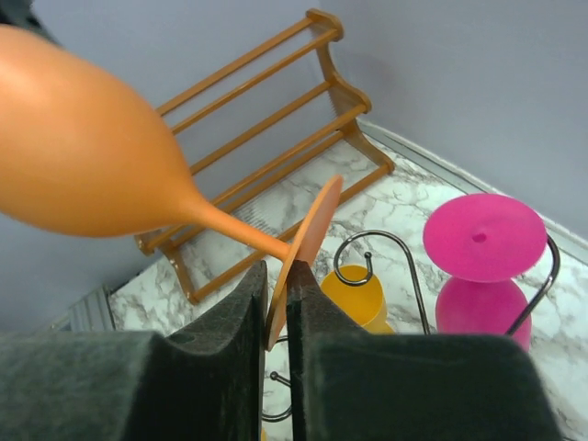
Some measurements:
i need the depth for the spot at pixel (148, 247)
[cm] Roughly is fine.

63

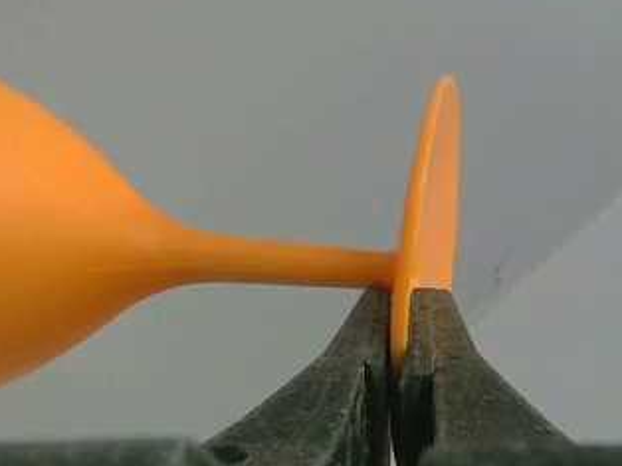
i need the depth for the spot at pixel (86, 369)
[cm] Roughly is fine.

55

